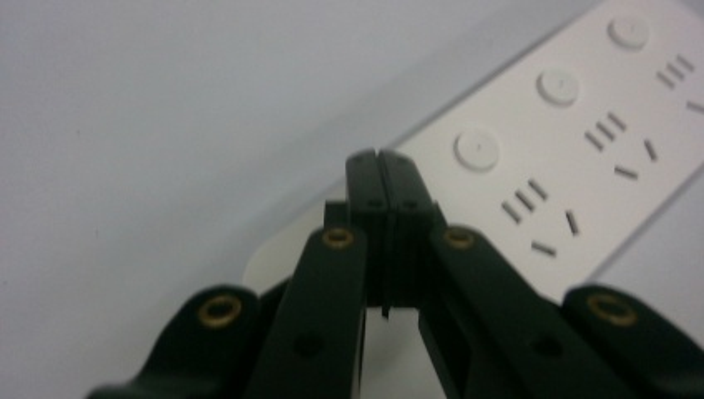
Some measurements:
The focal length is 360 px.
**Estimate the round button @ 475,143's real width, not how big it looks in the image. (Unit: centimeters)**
Close to 1.5 centimeters.

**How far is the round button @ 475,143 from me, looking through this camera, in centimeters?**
Close to 11.9 centimeters.

